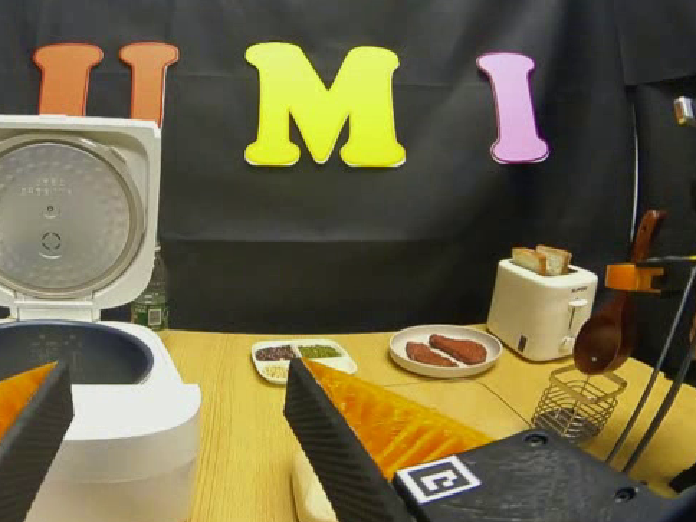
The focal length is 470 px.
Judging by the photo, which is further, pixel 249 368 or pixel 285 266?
pixel 285 266

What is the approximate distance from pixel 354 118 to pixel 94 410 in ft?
2.600

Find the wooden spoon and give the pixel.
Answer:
(603, 342)

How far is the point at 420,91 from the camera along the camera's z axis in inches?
35.82

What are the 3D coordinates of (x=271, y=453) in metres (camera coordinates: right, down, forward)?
(-0.063, 0.237, 0.452)

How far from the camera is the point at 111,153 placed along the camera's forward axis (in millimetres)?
377

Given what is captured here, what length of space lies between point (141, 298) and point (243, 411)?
0.786 feet

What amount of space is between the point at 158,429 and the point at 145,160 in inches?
11.54

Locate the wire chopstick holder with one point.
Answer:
(574, 403)

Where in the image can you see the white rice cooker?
(124, 459)

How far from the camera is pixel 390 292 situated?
0.975 metres

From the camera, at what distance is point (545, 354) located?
0.710 metres

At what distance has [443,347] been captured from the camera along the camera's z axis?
75.2 cm

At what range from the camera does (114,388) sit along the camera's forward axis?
0.260m

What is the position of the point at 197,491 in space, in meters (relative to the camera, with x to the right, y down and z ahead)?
(-0.116, 0.258, 0.376)

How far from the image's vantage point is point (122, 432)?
22.2cm

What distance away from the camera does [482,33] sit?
913 millimetres

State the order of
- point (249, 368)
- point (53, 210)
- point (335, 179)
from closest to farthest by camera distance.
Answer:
1. point (53, 210)
2. point (249, 368)
3. point (335, 179)

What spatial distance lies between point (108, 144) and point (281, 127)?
0.511 m
